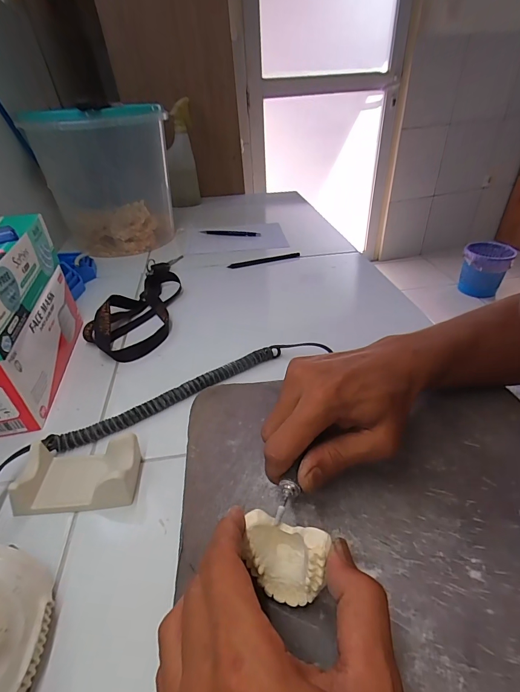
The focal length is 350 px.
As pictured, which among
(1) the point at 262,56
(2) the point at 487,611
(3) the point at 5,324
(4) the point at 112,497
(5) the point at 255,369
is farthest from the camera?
(1) the point at 262,56

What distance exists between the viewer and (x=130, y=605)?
0.220m

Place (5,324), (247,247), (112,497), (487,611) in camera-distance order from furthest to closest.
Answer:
(247,247)
(5,324)
(112,497)
(487,611)

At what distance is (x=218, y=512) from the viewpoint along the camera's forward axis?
0.858 feet

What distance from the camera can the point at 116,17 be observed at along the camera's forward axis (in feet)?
2.854

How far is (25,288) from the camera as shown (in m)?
0.338

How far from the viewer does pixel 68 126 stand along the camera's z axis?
53.2cm

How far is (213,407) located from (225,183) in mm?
927

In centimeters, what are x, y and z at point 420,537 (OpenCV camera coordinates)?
(11.1, 13.3, 24.1)

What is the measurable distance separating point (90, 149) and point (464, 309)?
6.830 feet

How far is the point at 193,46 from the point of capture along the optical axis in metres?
0.861

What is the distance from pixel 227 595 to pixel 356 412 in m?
0.136

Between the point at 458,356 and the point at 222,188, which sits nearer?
the point at 458,356

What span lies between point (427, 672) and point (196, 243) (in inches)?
28.17

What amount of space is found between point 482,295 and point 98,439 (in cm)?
220.5

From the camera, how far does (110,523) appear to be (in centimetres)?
26.1

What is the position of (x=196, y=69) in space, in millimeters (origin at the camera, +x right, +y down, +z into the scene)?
(-165, -716, 900)

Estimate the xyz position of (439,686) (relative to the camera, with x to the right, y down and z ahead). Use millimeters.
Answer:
(94, 179, 182)

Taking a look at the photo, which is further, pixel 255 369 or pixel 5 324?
pixel 255 369

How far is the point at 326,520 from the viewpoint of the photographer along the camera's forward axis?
0.254 m

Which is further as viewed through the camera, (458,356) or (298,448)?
(458,356)

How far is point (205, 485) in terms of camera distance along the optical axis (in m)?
0.279

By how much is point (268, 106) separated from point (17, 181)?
1729 millimetres
